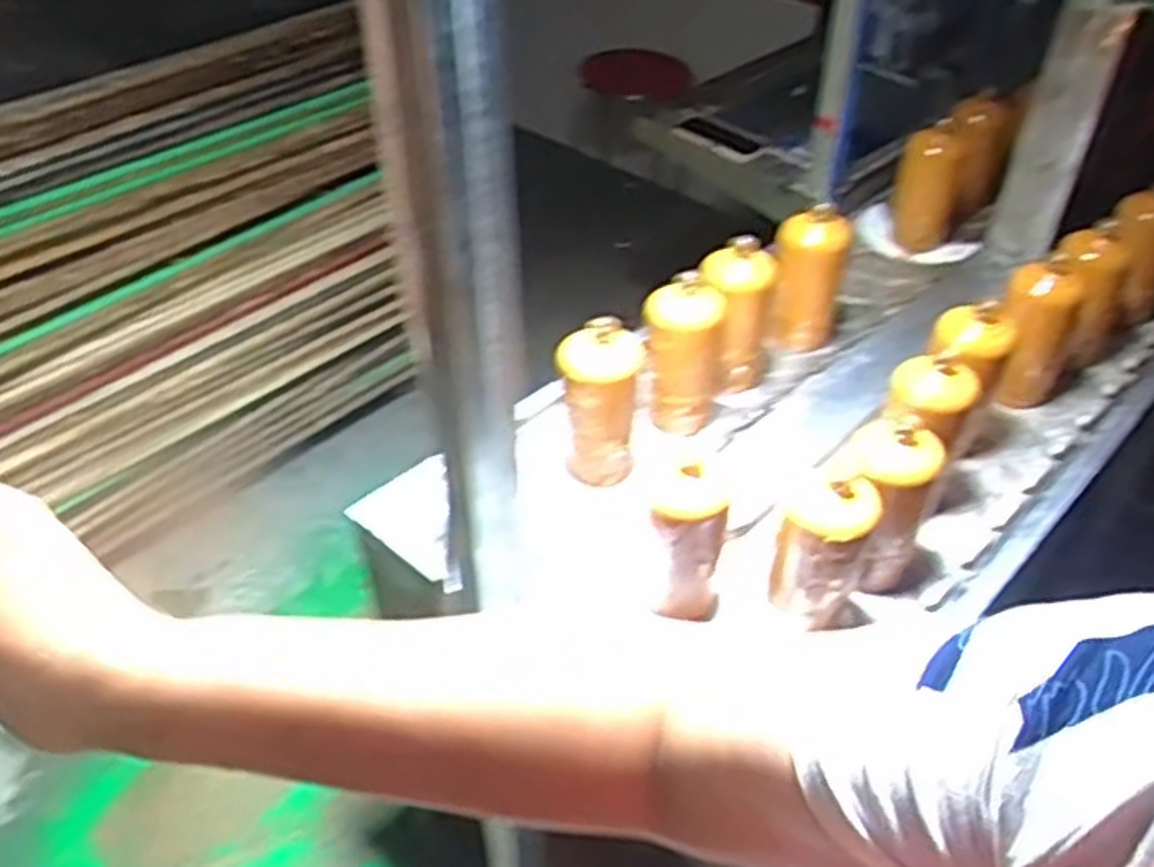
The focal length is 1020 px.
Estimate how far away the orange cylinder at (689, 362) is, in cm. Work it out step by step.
Edge pixels: (688, 271), (672, 434)
Actual span ≈ 18.5 cm
Apparent span = √((688 - 672)² + (434 - 271)²) = 164 px
Depth = focal length · actual span / apparent span = 1020 · 18.5 / 164 = 115.1 cm
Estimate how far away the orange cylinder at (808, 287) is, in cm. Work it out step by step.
Edge pixels: (823, 205), (788, 352)
Actual span ≈ 18.9 cm
Apparent span = √((823 - 788)² + (352 - 205)²) = 151 px
Depth = focal length · actual span / apparent span = 1020 · 18.9 / 151 = 127.7 cm
